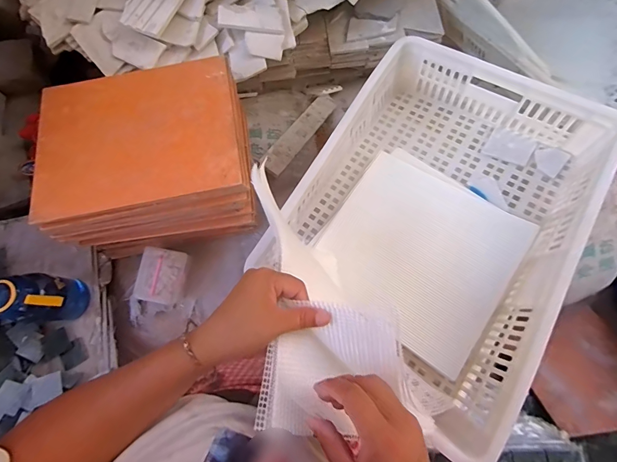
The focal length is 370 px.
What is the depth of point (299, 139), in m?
0.99
